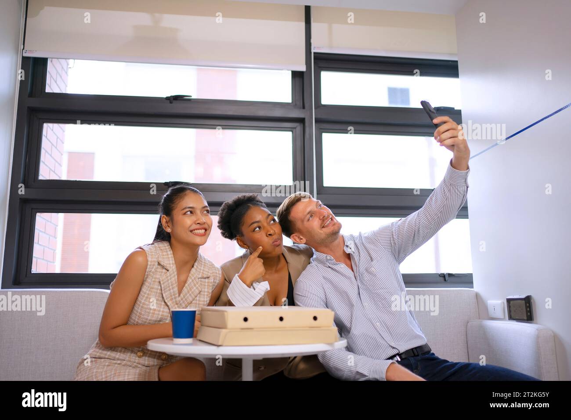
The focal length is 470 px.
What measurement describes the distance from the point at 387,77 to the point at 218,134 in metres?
1.22

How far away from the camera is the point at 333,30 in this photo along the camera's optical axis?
304cm

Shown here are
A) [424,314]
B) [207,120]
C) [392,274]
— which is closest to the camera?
[392,274]

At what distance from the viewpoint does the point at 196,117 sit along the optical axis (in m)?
2.93

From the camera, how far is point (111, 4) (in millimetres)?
2881

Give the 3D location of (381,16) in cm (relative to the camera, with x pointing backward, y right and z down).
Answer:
(-311, 63, -128)

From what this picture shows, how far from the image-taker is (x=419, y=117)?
10.1 feet

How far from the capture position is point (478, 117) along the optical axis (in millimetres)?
2580

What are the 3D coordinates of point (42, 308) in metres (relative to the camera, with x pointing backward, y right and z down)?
(-2.14, -1.11, 0.45)

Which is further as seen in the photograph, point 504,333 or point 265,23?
point 265,23

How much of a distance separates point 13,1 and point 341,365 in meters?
2.66

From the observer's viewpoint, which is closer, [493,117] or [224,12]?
[493,117]

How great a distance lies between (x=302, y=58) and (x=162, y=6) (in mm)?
931

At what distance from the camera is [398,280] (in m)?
2.02

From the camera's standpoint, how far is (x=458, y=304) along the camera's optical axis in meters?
2.47

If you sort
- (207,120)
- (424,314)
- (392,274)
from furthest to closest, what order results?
(207,120)
(424,314)
(392,274)

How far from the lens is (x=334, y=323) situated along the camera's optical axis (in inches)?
75.1

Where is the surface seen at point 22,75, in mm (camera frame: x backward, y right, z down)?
(-2768, -1555, -796)

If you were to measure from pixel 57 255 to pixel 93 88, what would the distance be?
1.03 meters

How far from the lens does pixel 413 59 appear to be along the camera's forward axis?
3145 millimetres

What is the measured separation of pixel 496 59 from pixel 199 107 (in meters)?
1.70

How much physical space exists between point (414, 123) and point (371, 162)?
380 millimetres

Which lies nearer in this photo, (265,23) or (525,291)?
(525,291)
